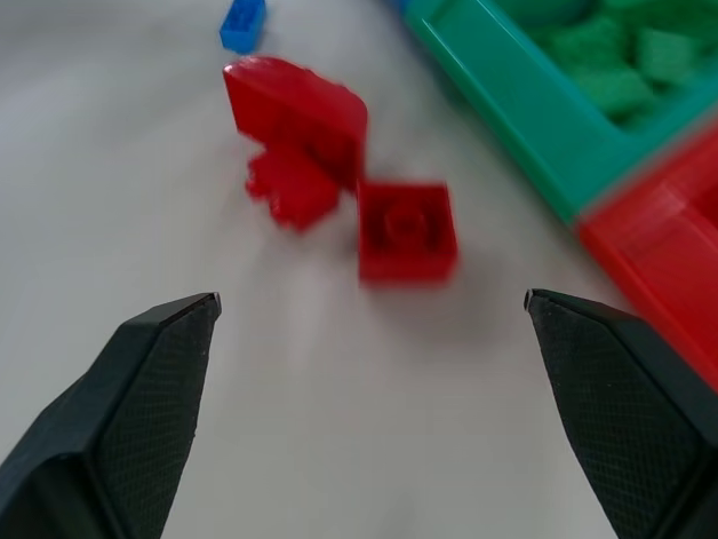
### Depth difference? the red blocks near (338, 167) vs. pixel (614, 337). [cm] Number only.
10.5

### What's the distance from my viewpoint to pixel (526, 69), in cm? Number only.
16.2

### Between pixel (616, 211) and pixel (621, 90), how much farther out is the latter, in cm? Number only.
3.0

### what's the real distance pixel (332, 355) to the red blocks near (338, 167)
[cm] Number only.
7.2

